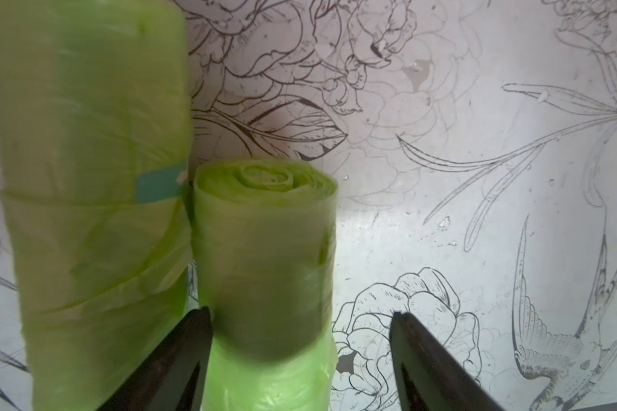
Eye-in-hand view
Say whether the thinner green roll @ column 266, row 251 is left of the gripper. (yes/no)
yes
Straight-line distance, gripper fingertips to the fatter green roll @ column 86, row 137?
8.2cm
